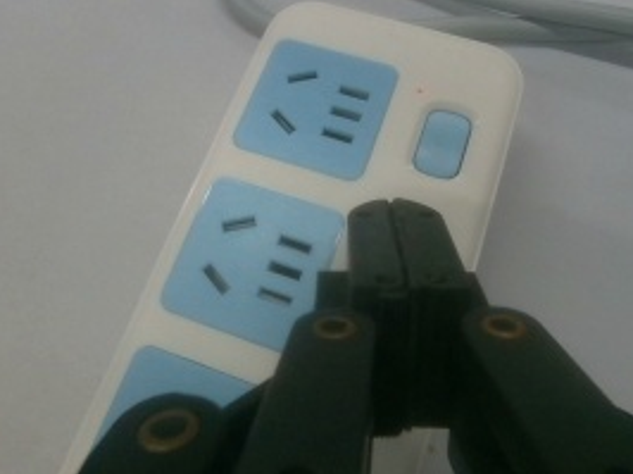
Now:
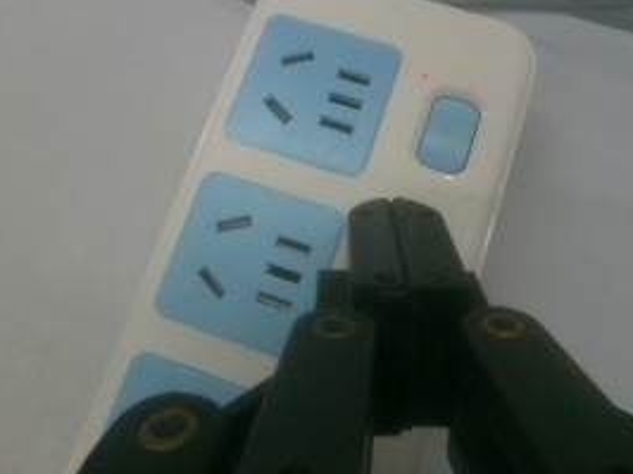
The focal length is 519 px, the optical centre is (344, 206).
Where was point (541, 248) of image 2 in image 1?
[536, 261]
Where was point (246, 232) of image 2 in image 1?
[250, 231]
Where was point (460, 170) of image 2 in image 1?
[454, 175]
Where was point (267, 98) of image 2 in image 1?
[273, 112]
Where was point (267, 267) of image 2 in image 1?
[269, 265]
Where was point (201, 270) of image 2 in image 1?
[205, 267]
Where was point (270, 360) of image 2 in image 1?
[272, 356]
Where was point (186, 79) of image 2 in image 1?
[199, 104]
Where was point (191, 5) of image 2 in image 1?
[206, 39]
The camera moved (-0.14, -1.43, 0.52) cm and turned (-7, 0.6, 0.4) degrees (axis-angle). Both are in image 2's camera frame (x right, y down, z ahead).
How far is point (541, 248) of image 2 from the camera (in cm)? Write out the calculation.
In image 1: (536, 261)
Lens distortion: small
With the camera's turn undone = (536, 261) rotated by (7, -0.6, -0.4) degrees = (529, 196)
Disparity in y = 196 - 248 = -52 px
Pixels from centre = 196 - 206 = -10 px
Depth = (focal length · move down - pixels from centre · move ahead) / disparity = (519 · (-1.43) - (-10) · 0.52) / (-52) = (-742.17 - (-5.2)) / (-52) = -736.97 / (-52) = 14.2 cm
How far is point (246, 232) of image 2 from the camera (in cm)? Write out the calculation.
In image 1: (250, 231)
Lens distortion: small
With the camera's turn undone = (250, 231) rotated by (7, -0.6, -0.4) degrees = (244, 168)
Disparity in y = 168 - 232 = -64 px
Pixels from centre = 168 - 206 = -38 px
Depth = (focal length · move down - pixels from centre · move ahead) / disparity = (519 · (-1.43) - (-38) · 0.52) / (-64) = (-742.17 - (-19.76)) / (-64) = -722.41 / (-64) = 11.3 cm
